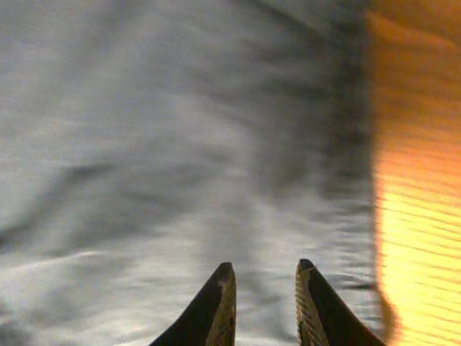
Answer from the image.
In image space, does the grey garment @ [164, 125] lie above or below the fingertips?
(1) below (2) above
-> 2
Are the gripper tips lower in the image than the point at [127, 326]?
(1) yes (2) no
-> 2
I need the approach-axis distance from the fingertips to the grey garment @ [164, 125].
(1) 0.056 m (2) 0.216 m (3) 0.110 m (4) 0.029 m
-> 1
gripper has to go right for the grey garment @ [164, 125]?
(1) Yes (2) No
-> 2
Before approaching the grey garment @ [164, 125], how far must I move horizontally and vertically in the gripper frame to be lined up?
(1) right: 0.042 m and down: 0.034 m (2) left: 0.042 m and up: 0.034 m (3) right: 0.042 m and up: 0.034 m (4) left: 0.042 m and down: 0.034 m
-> 2
